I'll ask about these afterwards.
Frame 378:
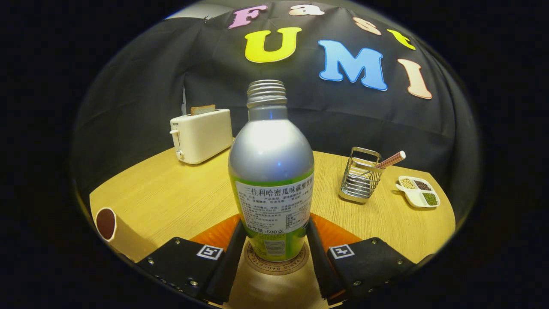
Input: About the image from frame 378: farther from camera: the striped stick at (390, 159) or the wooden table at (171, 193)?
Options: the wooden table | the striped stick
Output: the wooden table
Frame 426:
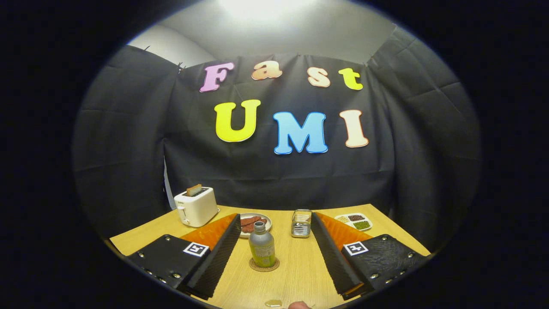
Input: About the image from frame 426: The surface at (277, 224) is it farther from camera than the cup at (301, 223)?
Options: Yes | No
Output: Yes
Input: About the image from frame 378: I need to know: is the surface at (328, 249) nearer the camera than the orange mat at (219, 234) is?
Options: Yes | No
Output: Yes
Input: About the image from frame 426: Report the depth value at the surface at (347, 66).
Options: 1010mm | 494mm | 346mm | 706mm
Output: 706mm
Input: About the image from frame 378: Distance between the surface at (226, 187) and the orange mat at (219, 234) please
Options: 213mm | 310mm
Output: 213mm
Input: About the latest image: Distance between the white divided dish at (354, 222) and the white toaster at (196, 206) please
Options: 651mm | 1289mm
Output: 651mm
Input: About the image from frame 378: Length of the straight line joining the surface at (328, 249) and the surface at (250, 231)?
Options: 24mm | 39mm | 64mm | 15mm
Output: 64mm
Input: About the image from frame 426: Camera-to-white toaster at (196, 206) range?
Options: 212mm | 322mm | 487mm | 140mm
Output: 487mm
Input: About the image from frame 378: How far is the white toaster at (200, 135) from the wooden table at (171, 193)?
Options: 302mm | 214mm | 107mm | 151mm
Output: 214mm
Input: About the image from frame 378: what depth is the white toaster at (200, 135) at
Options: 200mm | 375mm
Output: 375mm
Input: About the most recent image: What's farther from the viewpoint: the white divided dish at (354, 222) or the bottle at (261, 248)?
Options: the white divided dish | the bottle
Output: the white divided dish
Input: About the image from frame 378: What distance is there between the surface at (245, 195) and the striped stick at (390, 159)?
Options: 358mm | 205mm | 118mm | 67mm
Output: 205mm
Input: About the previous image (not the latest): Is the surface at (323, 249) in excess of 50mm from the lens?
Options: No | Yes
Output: Yes
